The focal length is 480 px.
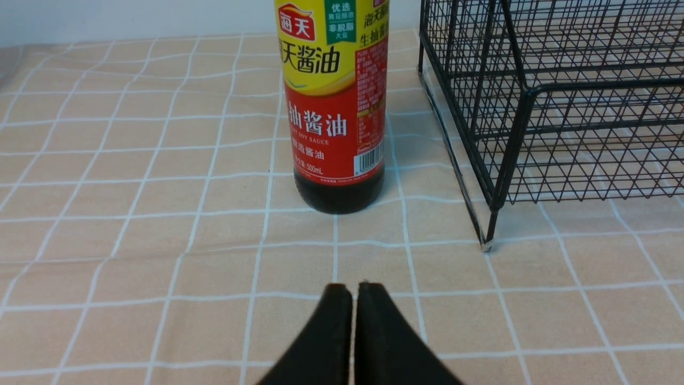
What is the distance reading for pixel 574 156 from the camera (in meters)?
0.35

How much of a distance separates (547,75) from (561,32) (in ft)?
0.34

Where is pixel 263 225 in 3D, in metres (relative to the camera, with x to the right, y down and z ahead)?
(-0.055, 0.018, 0.328)

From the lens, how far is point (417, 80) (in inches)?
18.45

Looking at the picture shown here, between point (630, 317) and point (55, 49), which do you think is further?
point (55, 49)

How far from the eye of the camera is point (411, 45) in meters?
0.52

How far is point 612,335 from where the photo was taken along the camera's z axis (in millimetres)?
264

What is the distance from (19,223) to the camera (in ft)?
1.10

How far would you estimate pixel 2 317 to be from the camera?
0.28 m

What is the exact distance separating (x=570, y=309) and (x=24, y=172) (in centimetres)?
39.8

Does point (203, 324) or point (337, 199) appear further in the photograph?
point (337, 199)

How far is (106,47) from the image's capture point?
53.6 centimetres

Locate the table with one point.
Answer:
(133, 214)

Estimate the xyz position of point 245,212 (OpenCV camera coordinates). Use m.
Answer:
(-0.070, 0.010, 0.338)

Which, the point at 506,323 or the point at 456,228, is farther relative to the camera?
the point at 456,228

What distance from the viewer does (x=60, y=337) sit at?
267 millimetres

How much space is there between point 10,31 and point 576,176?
1.985 ft

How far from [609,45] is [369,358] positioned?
51.8 cm
